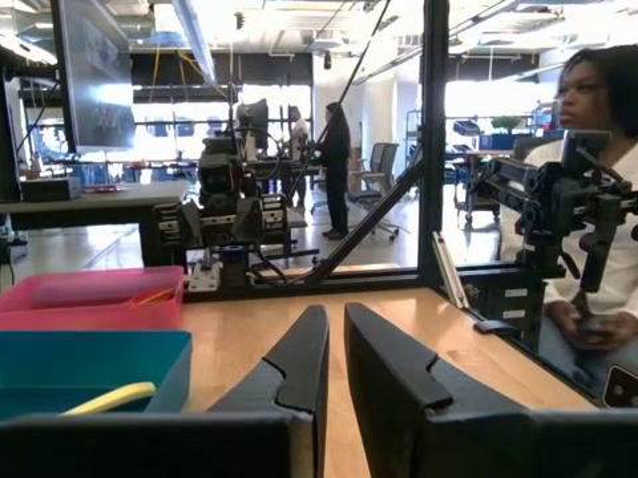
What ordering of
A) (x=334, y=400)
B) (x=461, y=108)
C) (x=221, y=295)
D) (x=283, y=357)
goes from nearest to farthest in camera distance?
(x=283, y=357), (x=334, y=400), (x=221, y=295), (x=461, y=108)

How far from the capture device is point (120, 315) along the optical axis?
55.5 cm

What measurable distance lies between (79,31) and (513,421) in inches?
46.90

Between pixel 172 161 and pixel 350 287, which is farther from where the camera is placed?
pixel 172 161

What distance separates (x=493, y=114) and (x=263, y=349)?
5316mm

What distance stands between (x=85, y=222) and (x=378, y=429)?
1.123m

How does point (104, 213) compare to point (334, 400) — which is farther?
point (104, 213)

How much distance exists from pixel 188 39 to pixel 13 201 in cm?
393.6

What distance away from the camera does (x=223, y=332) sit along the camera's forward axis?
62.7 cm

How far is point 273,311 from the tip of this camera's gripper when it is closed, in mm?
615

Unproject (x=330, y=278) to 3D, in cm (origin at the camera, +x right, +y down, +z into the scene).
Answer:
(1.9, 7.4, 82.0)

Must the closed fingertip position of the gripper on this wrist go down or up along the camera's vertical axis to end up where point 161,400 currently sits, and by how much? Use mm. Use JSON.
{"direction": "down", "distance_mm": 116}

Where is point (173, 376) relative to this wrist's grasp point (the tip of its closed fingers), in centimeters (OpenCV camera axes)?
(-13.7, 10.6, 27.6)

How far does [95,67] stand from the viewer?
3.530 ft

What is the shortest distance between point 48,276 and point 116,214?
0.381m

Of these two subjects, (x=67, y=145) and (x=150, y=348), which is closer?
(x=150, y=348)

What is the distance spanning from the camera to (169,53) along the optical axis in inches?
186.78

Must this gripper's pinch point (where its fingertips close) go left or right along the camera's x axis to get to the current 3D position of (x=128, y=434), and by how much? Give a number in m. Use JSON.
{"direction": "left", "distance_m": 0.018}

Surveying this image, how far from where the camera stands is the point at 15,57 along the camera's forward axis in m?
1.036

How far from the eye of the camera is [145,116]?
4.708 meters

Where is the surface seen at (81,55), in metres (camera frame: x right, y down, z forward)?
(-0.559, -0.433, 0.973)

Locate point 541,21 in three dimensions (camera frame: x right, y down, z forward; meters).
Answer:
(2.560, -2.513, 5.138)

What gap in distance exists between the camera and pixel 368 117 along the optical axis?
204.34 inches

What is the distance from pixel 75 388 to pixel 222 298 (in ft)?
1.034

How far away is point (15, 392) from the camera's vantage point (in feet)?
1.498

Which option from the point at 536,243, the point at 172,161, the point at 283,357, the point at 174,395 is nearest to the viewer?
the point at 283,357

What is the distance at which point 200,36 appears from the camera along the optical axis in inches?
173.15
